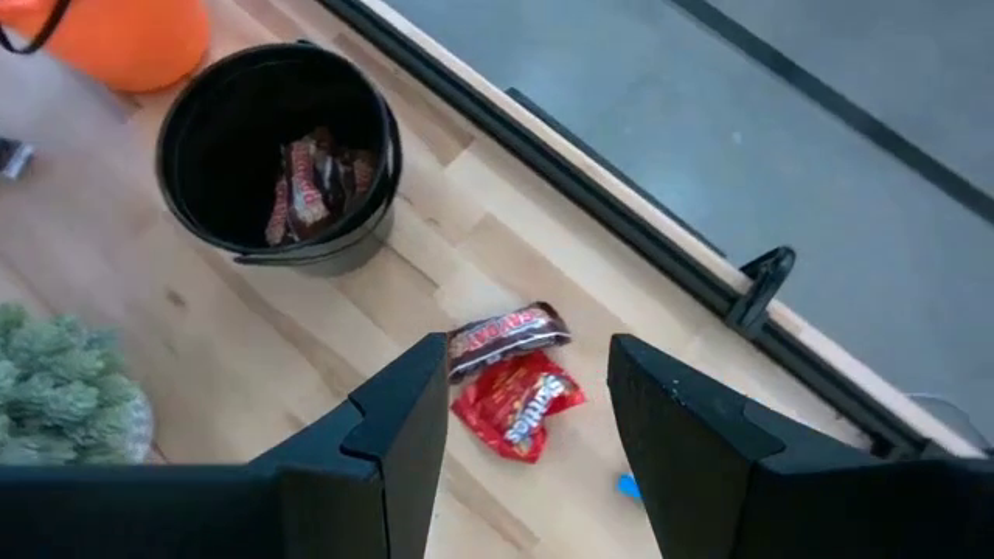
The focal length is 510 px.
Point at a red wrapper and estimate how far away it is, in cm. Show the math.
Location: (522, 390)
Edges: (485, 443), (551, 361)
Apparent size = sqrt((551 - 485)^2 + (443 - 361)^2) = 105 px
Physical size ≈ 7.7 cm
Distance from the camera = focal length * physical size / apparent size = 510 * 7.7 / 105 = 37.4 cm
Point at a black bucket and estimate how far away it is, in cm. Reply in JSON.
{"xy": [281, 90], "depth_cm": 36.1}
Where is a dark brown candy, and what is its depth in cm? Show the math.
Location: (494, 339)
Edges: (495, 317), (509, 355)
Apparent size = sqrt((509 - 495)^2 + (355 - 317)^2) = 40 px
Physical size ≈ 3.0 cm
Distance from the camera = focal length * physical size / apparent size = 510 * 3.0 / 40 = 38.2 cm
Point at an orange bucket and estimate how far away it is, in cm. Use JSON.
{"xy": [132, 41], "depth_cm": 38.2}
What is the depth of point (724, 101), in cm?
141.2
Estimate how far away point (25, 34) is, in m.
0.343
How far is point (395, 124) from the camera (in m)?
0.335
